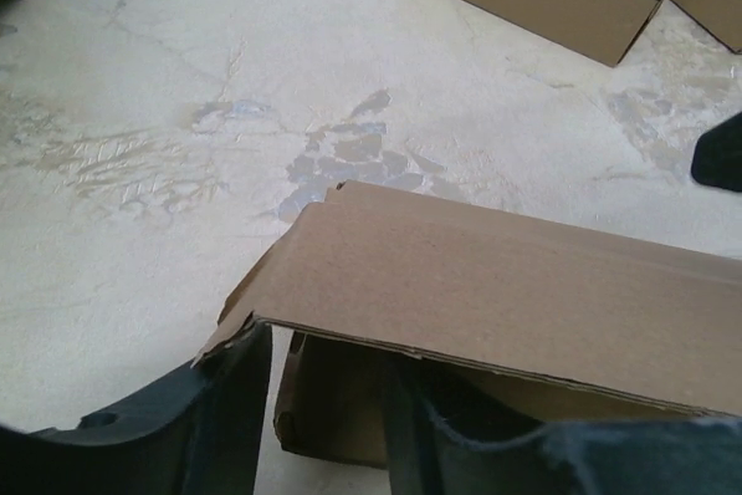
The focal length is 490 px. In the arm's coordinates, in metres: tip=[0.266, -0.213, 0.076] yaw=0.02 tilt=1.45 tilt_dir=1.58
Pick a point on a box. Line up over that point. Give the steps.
Box: at (619, 326)
Where the gripper would land: (325, 326)
Error right in the image: about 0.062 m
Error up in the image: about -0.020 m
Image right, in the arm's axes = (cos(yaw), sin(yaw)) = (cos(0.02), sin(0.02)) = (1.000, 0.020)
Image up, in the arm's axes = (-sin(yaw), cos(yaw)) = (-0.020, 1.000)
Move = error right * image right + error up * image up = 0.062 * (1.000, 0.020) + (-0.020) * (-0.020, 1.000) = (0.062, -0.019) m
New position = tip + move = (0.266, -0.213) + (0.062, -0.019) = (0.328, -0.232) m
Length of the move = sqrt(0.062^2 + (-0.019)^2) = 0.065 m
Lined up before the move (within 0.02 m)? 0.065 >= 0.02, so no
